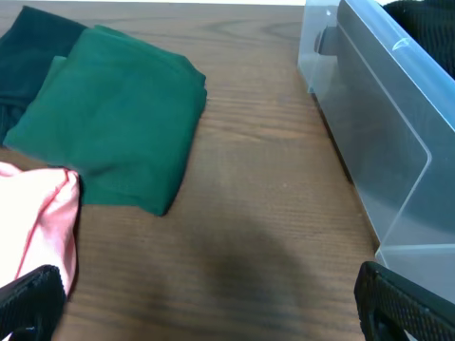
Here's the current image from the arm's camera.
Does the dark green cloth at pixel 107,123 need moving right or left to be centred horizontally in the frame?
right
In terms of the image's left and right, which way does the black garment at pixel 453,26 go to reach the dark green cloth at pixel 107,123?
left
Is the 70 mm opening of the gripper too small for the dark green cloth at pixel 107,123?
yes
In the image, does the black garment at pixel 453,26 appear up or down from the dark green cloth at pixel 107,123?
up
